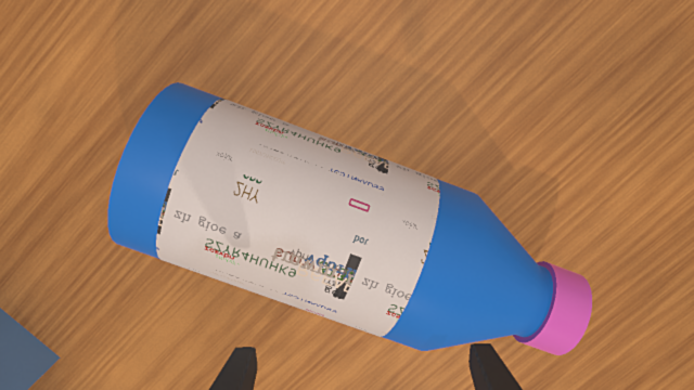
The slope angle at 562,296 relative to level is 39 deg.
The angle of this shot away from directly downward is 15 deg.
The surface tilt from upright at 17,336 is 0 deg.
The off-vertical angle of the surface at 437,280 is 78 deg.
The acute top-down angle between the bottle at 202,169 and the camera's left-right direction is 20 deg.
